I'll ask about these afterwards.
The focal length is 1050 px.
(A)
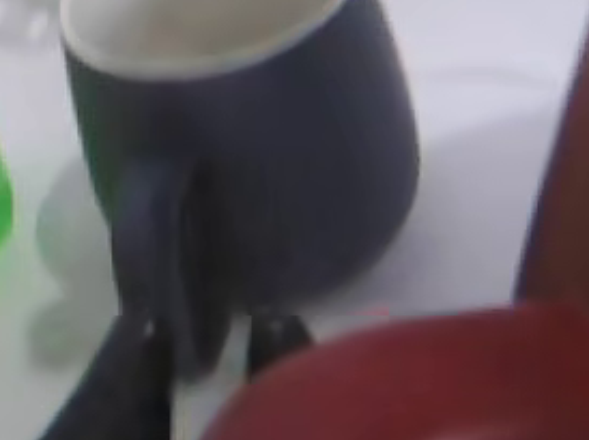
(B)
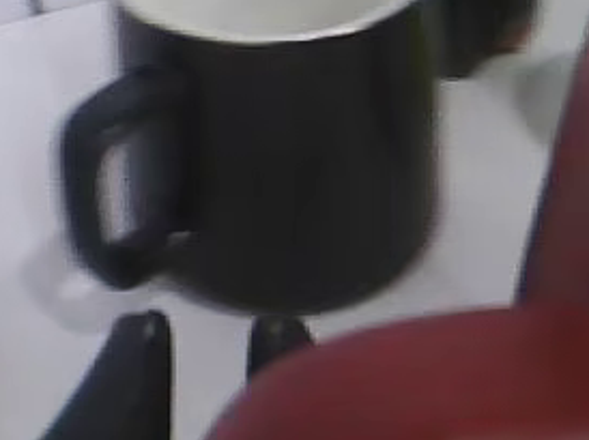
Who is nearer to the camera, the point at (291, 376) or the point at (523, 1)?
point at (291, 376)
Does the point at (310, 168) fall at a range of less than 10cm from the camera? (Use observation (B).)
No
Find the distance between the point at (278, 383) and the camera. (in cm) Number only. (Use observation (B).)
7.7
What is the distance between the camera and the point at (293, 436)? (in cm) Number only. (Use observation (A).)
7.4
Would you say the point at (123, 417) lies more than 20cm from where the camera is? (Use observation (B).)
No
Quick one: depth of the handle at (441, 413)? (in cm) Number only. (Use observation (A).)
7.0
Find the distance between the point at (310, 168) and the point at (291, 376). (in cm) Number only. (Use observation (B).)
17.7
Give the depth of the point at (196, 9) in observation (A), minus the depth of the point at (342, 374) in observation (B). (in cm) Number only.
22.0
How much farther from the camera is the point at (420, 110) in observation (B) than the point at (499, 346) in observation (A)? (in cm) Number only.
19.1
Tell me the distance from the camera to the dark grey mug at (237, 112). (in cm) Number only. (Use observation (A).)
23.7
